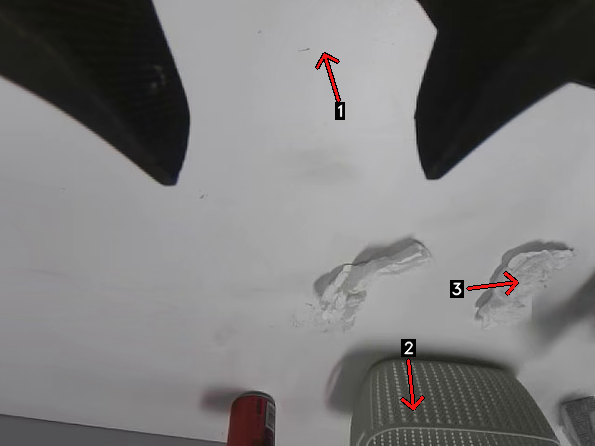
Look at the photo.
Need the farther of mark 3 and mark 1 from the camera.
Mark 3.
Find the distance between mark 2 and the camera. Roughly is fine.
46cm.
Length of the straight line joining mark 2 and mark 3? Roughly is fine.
16cm.
